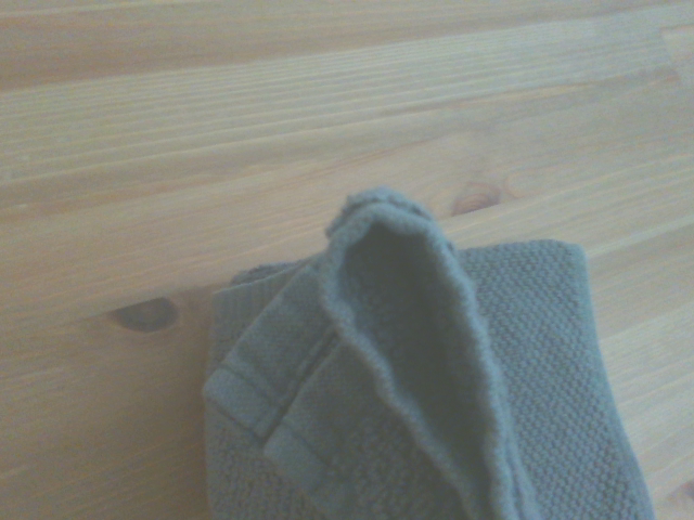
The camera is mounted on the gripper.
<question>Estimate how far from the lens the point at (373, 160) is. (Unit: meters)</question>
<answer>Depth: 0.347 m.</answer>
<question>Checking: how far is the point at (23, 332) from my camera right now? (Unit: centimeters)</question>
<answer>The depth is 26.4 cm.</answer>
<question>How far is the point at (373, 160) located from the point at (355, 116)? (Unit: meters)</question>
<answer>Close to 0.026 m.</answer>
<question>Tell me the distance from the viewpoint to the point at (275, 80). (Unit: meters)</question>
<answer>Approximately 0.336 m.</answer>
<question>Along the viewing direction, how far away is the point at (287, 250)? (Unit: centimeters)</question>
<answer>Depth: 31.6 cm.</answer>
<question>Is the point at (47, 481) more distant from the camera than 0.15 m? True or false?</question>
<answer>True</answer>
